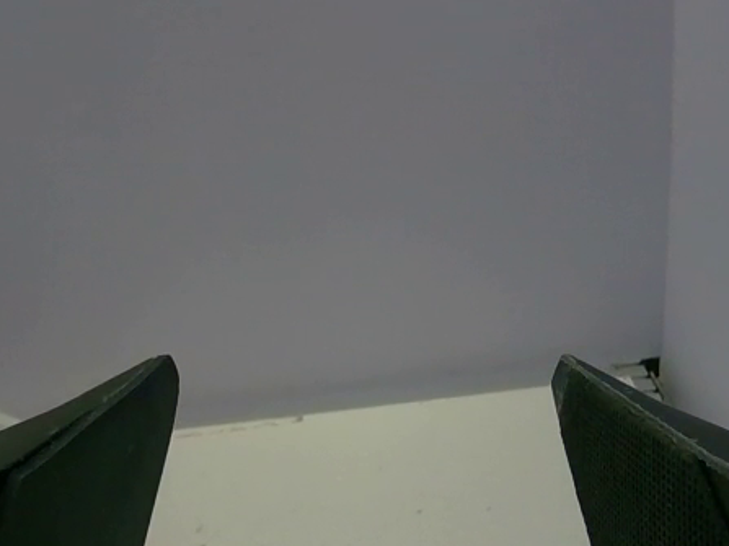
- What's the camera's distance to the surface at (684, 515)?
a: 40 cm
b: 15 cm
c: 9 cm
d: 24 cm
- c
- Depth of the surface at (566, 72) from the viewer?
a: 33 cm
b: 70 cm
- b
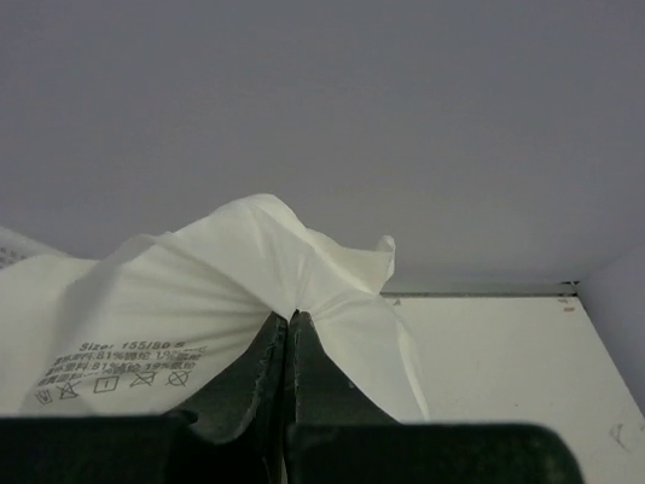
- What's the camera's distance to the surface at (239, 3)?
a: 34 cm
b: 18 cm
c: 5 cm
d: 9 cm
- a
- Depth of the surface at (35, 12) from the viewer?
a: 55 cm
b: 32 cm
c: 19 cm
- b
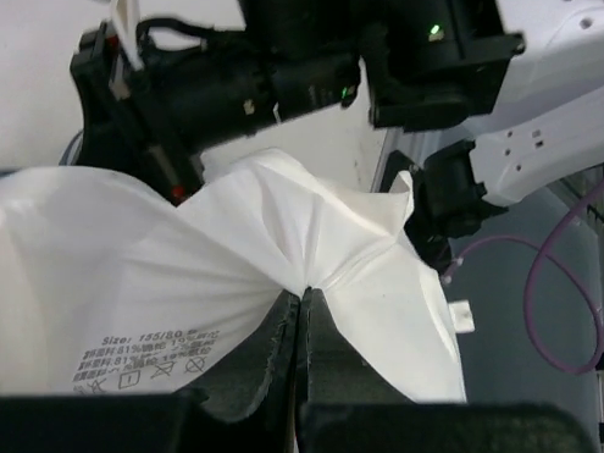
- What's the camera's distance to the surface at (179, 72)?
a: 37 cm
b: 61 cm
c: 23 cm
d: 99 cm
- c
- Depth of the surface at (121, 293) from the viewer?
a: 32 cm
b: 16 cm
- b
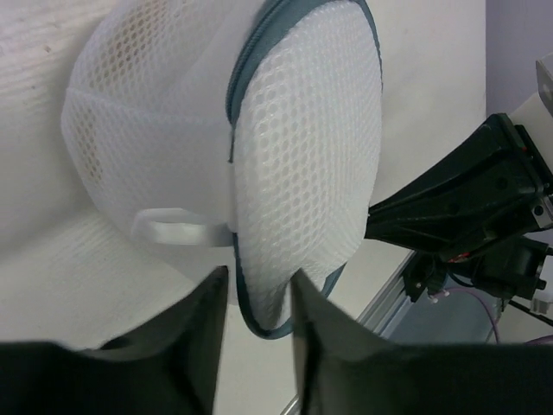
- What's the camera's distance to the surface at (347, 190)?
a: 25 cm
b: 16 cm
- b
- Depth of the surface at (326, 386) from the viewer?
a: 8 cm
b: 5 cm
- b
